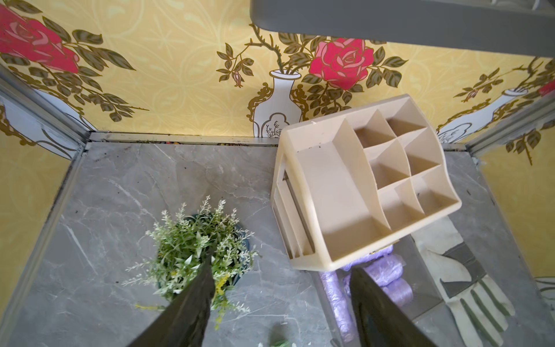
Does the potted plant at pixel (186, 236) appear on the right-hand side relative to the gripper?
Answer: no
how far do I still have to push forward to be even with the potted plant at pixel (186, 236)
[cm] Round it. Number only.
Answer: 14
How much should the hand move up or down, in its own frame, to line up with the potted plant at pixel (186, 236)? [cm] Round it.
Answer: down 12
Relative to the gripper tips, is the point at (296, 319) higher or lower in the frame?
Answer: lower
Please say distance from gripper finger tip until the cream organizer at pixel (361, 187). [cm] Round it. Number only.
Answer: 20
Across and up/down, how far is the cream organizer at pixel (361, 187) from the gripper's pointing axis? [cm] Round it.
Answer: right 11, down 5
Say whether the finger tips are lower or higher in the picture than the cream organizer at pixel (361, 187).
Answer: lower
